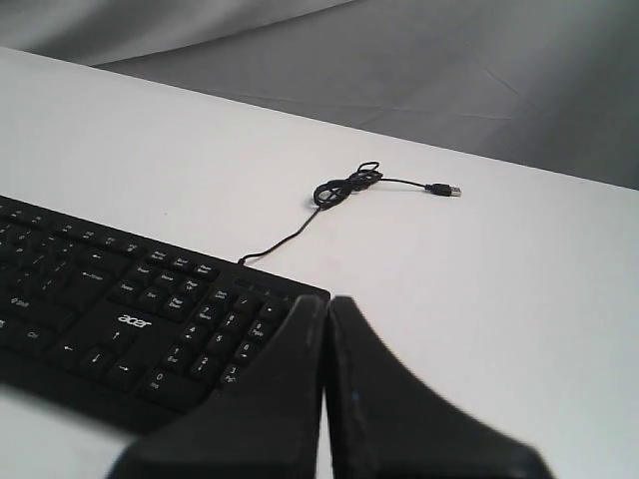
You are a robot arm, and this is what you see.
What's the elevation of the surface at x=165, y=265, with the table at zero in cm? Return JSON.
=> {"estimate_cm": 2.3}
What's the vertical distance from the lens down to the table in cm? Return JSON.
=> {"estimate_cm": 26.6}
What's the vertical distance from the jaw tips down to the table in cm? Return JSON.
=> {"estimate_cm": 17.1}
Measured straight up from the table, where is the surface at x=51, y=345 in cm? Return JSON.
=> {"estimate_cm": 2.0}
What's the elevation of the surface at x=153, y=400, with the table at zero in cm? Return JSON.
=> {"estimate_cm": 1.9}
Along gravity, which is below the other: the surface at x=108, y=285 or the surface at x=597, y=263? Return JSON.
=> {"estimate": "surface at x=597, y=263"}
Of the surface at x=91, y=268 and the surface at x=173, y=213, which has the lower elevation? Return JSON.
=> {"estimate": "surface at x=173, y=213"}
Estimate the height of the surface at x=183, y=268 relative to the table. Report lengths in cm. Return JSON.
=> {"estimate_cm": 2.3}
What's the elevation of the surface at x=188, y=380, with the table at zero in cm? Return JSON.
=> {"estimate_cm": 2.1}
